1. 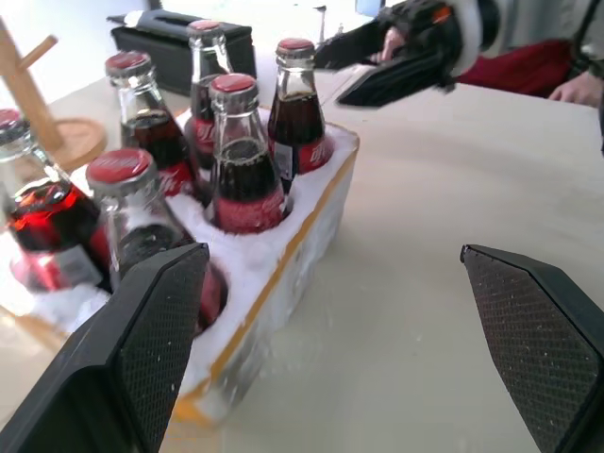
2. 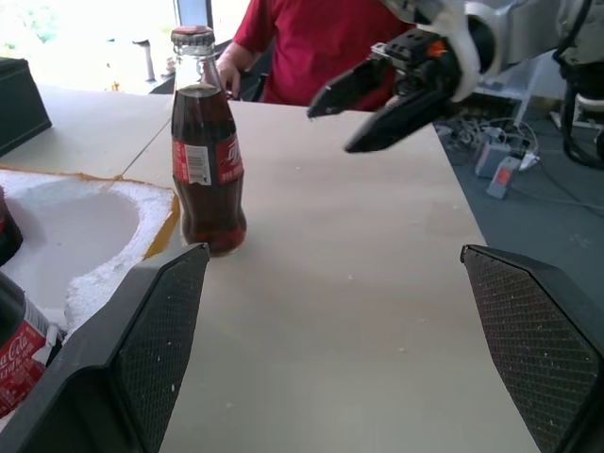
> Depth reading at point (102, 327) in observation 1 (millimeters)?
Estimated at 62 mm.
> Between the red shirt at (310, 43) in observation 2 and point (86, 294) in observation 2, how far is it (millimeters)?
Approximately 918 mm.
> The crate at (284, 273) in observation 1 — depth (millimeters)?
I'd say 247 mm.
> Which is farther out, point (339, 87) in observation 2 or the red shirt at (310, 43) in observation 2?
Looks like the red shirt at (310, 43) in observation 2.
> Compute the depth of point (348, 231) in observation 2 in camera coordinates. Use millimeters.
Close to 367 mm.
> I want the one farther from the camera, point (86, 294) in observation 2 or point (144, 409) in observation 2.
I think point (86, 294) in observation 2.
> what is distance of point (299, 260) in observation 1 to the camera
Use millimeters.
About 272 mm from the camera.
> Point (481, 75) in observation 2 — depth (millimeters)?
Point (481, 75) in observation 2 sits about 289 mm away.
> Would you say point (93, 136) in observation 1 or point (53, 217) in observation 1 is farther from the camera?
Probably point (93, 136) in observation 1.
